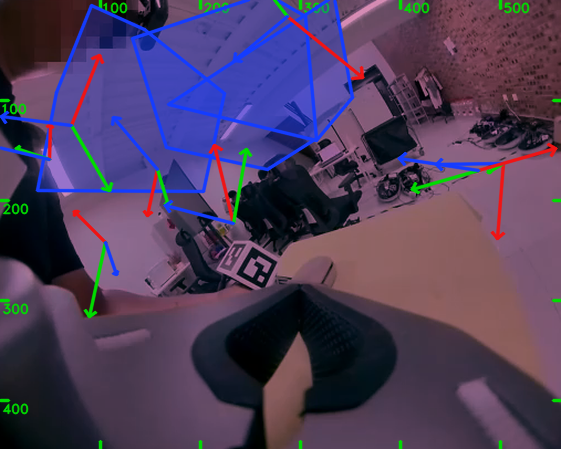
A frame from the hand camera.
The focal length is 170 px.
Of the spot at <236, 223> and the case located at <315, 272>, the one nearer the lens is the case located at <315, 272>.
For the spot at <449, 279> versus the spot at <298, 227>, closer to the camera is the spot at <449, 279>.
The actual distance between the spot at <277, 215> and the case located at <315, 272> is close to 1.78 m.
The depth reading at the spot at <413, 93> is 3.43 m.
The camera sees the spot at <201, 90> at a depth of 1.96 m.
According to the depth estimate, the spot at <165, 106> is 1.97 m from the camera.
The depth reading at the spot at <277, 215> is 2.11 m.
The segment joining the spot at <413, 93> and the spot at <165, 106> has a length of 6.89 m.
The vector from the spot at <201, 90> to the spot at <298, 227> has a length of 2.60 m.
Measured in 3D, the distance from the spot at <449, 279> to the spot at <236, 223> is 3.75 m.
